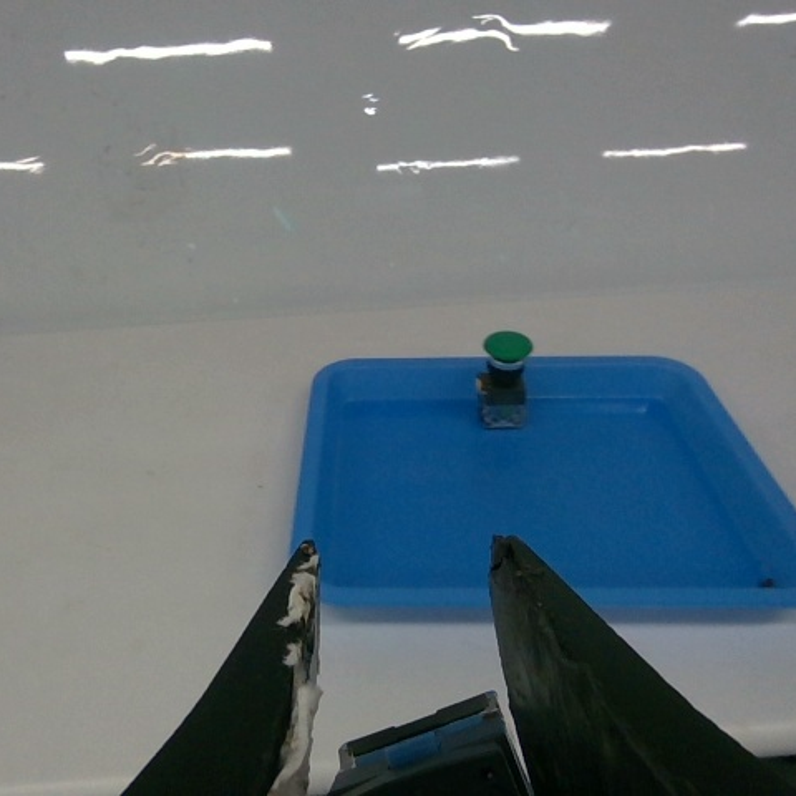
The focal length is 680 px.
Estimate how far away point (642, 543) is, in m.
0.453
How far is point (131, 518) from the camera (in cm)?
49.5
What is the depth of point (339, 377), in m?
0.579
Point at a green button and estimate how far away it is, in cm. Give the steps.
Position in the image: (509, 347)
Edge pixels: (483, 346), (531, 346)
Apparent span = 531 - 483 = 48 px
Actual span ≈ 3.6 cm
Distance = focal length * actual span / apparent span = 680 * 3.6 / 48 = 51.0 cm
